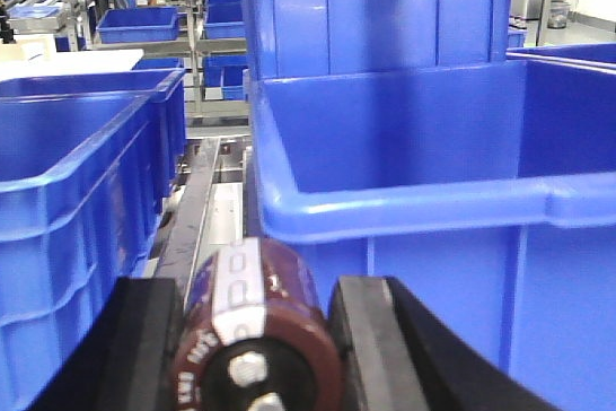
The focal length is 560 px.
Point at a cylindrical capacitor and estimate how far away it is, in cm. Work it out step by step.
Location: (256, 370)
Edges: (179, 346), (334, 346)
Apparent size = 334 − 179 = 155 px
Physical size ≈ 2.6 cm
Depth = focal length × physical size ÷ apparent size = 560 × 2.6 ÷ 155 = 9.4 cm
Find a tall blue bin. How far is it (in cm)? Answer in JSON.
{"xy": [20, 198], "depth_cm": 29.4}
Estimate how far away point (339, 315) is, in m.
0.105
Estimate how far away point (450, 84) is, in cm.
67.6
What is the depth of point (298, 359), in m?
0.096
